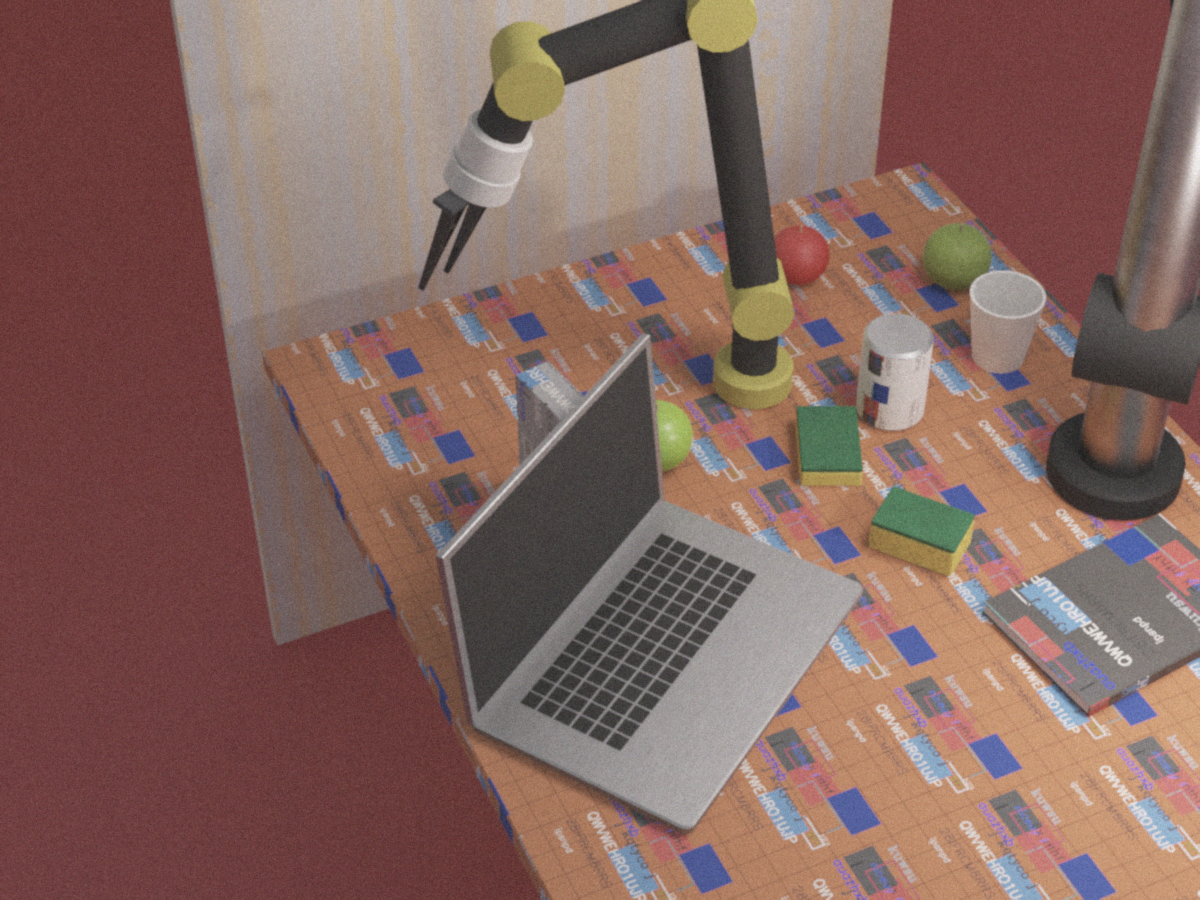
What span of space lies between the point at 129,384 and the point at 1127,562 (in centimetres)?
172.8

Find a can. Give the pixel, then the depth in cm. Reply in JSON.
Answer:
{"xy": [894, 371], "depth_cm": 226.4}

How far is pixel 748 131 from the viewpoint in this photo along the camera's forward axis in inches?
83.46

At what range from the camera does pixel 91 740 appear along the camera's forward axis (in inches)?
110.78

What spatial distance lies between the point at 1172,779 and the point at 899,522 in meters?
0.373

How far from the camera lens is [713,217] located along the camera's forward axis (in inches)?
109.05

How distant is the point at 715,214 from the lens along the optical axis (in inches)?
108.97

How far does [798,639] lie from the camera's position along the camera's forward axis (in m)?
2.093

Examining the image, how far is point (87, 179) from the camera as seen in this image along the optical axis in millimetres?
3715

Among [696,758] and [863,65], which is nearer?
[696,758]

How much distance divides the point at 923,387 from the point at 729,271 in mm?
242

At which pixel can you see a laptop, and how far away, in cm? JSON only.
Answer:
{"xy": [627, 614], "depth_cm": 211.6}

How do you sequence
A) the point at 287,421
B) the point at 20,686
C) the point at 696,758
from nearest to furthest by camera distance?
the point at 696,758 → the point at 287,421 → the point at 20,686

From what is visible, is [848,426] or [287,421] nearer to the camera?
[848,426]

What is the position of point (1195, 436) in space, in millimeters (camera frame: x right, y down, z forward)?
(895, -20, 3230)

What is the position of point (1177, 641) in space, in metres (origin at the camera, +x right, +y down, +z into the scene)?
(0.560, 0.186, 2.085)

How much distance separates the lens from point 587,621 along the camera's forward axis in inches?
83.10

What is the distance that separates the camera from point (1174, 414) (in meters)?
3.266

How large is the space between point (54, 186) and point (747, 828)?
2208 millimetres
